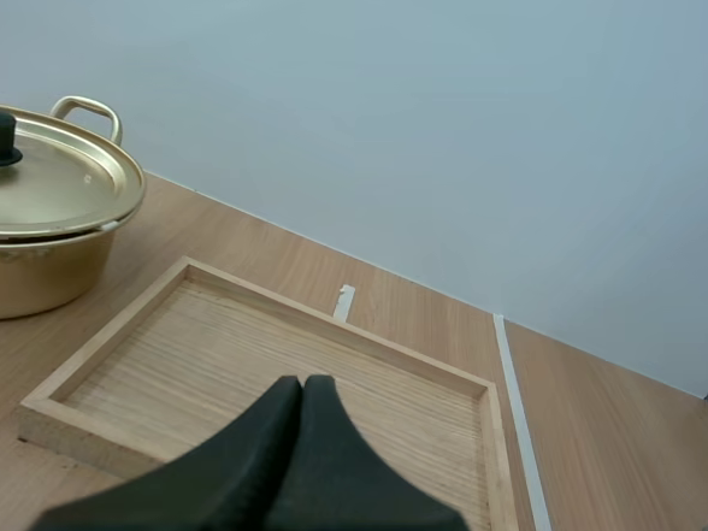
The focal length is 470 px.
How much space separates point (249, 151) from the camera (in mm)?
464

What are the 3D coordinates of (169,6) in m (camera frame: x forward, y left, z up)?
(0.412, 0.163, 0.229)

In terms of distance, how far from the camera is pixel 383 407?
319mm

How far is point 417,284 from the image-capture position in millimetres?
501

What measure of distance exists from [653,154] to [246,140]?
0.376m

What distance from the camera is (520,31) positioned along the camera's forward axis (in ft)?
1.249

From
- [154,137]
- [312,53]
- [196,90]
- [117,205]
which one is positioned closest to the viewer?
[117,205]

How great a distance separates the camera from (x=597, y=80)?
1.276 feet

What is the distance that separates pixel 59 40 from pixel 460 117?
1.257 ft

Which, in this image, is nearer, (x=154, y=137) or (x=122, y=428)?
(x=122, y=428)

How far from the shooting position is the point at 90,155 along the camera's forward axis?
33.9 centimetres

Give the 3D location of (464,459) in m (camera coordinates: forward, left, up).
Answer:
(0.306, -0.073, -0.129)

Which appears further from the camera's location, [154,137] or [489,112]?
[154,137]

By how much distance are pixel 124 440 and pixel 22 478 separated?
0.152ft

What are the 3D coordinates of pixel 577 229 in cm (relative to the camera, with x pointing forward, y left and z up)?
(45.1, -21.8, 3.5)

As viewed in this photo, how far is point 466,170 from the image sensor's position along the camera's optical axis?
0.440m

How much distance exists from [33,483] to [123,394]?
5.7 centimetres

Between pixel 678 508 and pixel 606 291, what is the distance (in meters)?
0.203

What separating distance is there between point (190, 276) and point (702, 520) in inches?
17.07

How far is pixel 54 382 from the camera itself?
0.230 metres

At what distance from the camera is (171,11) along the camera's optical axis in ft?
1.358

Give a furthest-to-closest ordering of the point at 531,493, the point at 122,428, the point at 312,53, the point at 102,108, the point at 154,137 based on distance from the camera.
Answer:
the point at 154,137 > the point at 312,53 > the point at 102,108 > the point at 531,493 > the point at 122,428

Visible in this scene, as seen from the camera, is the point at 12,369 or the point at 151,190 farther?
the point at 151,190
